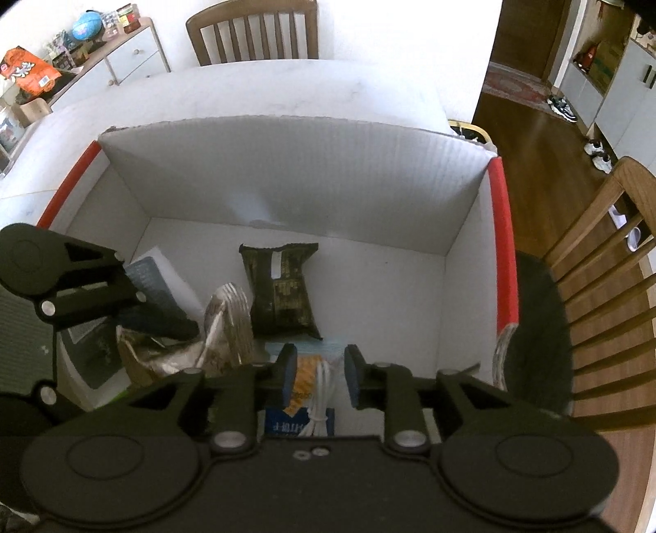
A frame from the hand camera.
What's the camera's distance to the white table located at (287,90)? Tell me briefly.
Depth: 13.3 inches.
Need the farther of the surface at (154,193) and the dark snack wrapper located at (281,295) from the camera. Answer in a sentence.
That's the surface at (154,193).
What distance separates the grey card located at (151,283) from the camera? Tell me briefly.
Looks like 6.6 inches.
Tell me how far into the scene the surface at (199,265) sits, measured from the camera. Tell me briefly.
Somewhere near 8.8 inches.
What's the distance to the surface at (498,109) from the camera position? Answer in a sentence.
The surface at (498,109) sits about 56.6 inches away.
